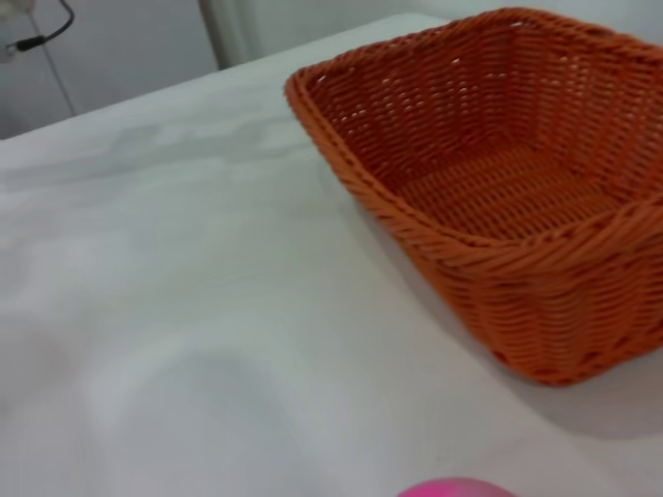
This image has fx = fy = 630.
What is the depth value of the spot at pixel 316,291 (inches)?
About 15.3 in from the camera.

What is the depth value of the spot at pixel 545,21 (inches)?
About 17.2 in from the camera.

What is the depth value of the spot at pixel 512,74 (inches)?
About 18.5 in from the camera.

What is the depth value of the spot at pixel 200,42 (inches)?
About 68.8 in from the camera.

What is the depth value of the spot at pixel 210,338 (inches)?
About 14.6 in from the camera.

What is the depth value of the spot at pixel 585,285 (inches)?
About 9.5 in from the camera.

